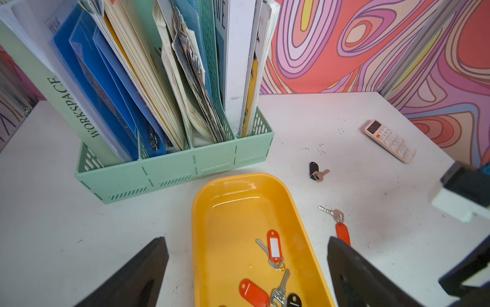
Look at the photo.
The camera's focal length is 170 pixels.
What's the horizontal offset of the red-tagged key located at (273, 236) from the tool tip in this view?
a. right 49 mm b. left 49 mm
a
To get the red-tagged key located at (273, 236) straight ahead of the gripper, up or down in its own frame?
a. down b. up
a
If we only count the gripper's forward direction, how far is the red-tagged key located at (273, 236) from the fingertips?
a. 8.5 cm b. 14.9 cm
b
